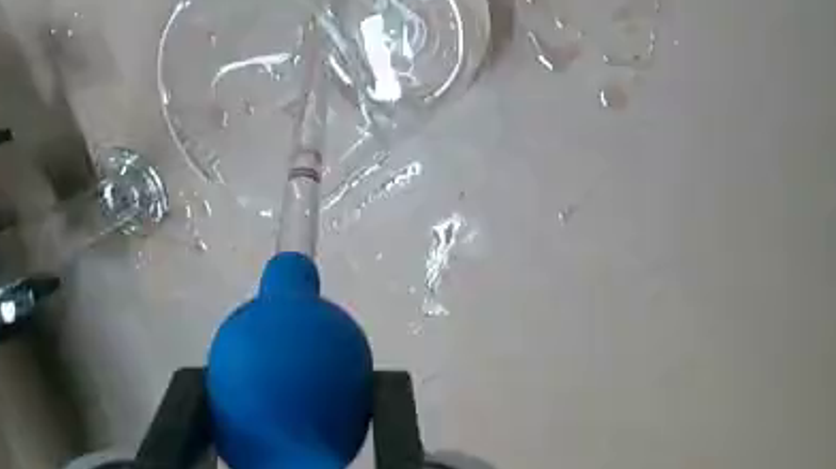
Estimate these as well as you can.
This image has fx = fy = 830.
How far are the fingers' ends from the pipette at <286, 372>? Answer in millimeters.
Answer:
About 24 mm.
